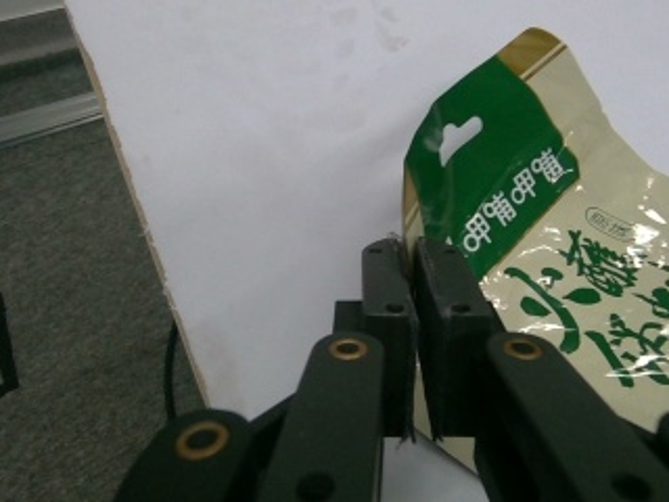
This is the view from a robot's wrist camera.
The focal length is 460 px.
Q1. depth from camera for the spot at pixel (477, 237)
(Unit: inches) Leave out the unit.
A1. 5.2

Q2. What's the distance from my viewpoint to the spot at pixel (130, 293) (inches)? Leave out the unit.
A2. 32.4

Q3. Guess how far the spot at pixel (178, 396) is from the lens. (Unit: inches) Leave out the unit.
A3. 28.7

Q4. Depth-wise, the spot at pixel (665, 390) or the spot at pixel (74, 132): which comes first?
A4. spot at pixel (665, 390)

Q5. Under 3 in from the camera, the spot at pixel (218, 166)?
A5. No.

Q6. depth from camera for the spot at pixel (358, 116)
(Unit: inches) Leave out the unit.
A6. 6.9

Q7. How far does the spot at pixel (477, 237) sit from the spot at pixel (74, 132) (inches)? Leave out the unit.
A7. 44.5

